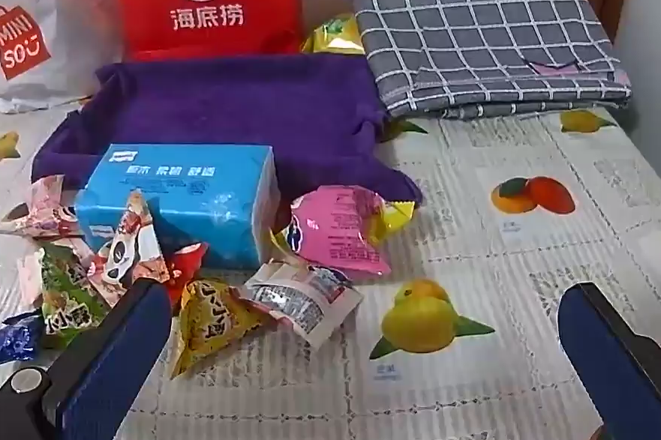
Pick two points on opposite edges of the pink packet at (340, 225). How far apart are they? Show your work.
Real size ≈ 5.6 cm
Edges: (334, 267), (346, 186)
Size in pixels = sqrt((346 - 334)^2 + (267 - 186)^2) = 82 px
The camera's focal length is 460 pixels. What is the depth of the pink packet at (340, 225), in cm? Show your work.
Depth = focal length * real size / size in pixels = 460 * 5.6 / 82 = 31.4 cm
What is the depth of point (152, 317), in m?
0.091
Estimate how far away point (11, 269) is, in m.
0.318
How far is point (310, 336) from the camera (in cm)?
26.9
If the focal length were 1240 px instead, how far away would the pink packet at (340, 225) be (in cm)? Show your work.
Depth = focal length * real size / size in pixels = 1240 * 5.6 / 82 = 84.7 cm
